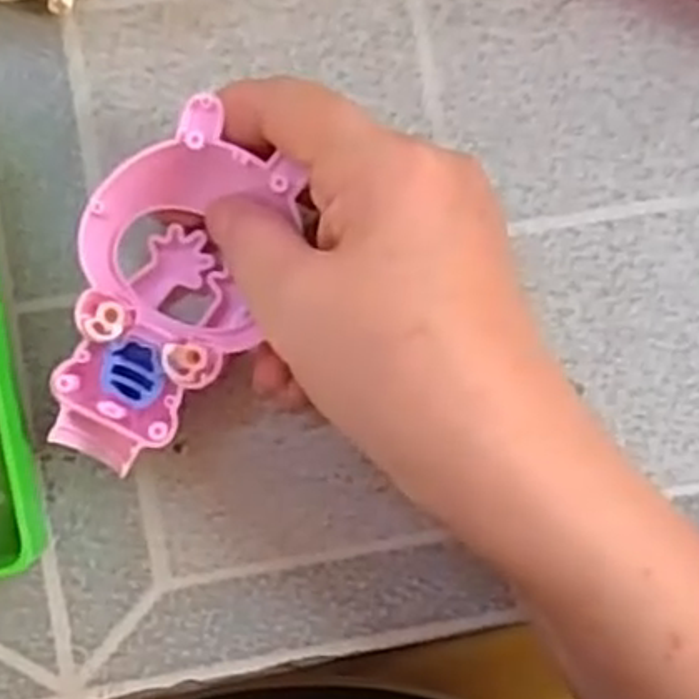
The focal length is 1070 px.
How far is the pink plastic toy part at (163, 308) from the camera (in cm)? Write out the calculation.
Opposite edges: (219, 97), (83, 454)
Physical size ≈ 11.0 cm
Size in the image = sqrt((219 - 83)^2 + (454 - 97)^2) = 382 px
Depth = focal length * physical size / size in the image = 1070 * 11.0 / 382 = 30.8 cm
